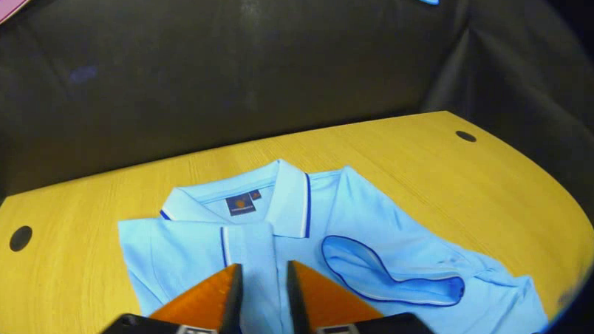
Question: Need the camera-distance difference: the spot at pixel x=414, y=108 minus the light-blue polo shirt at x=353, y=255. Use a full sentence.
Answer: The front-to-back separation from the light-blue polo shirt at x=353, y=255 back to the spot at pixel x=414, y=108 is 31.8 centimetres.

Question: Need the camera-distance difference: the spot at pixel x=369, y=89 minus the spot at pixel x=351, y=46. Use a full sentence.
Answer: The front-to-back separation from the spot at pixel x=351, y=46 back to the spot at pixel x=369, y=89 is 7.1 centimetres.

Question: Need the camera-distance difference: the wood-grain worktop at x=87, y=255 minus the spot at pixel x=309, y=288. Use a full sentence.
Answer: The front-to-back separation from the spot at pixel x=309, y=288 back to the wood-grain worktop at x=87, y=255 is 4.6 centimetres.

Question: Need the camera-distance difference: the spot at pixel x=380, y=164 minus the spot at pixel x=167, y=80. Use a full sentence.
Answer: The front-to-back separation from the spot at pixel x=167, y=80 back to the spot at pixel x=380, y=164 is 8.1 centimetres.

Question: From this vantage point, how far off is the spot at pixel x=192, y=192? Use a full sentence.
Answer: The spot at pixel x=192, y=192 appears at a camera distance of 25.2 centimetres.

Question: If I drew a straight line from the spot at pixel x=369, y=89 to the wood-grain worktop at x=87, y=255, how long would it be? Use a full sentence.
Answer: A straight line from the spot at pixel x=369, y=89 to the wood-grain worktop at x=87, y=255 would be 51.3 centimetres long.

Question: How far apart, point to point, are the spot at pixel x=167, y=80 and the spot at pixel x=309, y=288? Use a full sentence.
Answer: As the crow flies, the spot at pixel x=167, y=80 to the spot at pixel x=309, y=288 is 29.7 centimetres.

